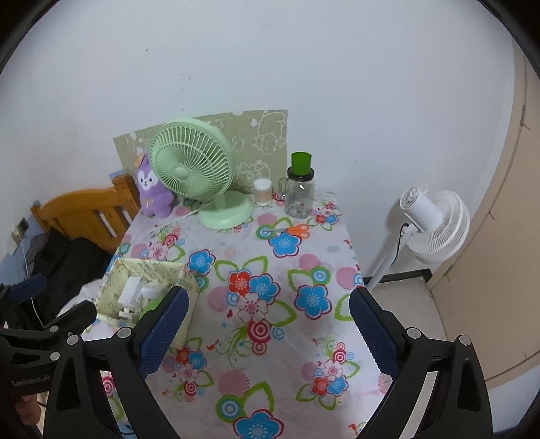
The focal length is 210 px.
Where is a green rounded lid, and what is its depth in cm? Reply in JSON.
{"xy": [300, 160], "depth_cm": 48.5}
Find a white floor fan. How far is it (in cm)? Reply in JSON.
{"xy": [437, 232], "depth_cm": 53.0}
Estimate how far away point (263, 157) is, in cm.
62.5
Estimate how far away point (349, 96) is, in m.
0.474
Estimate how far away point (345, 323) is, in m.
0.375
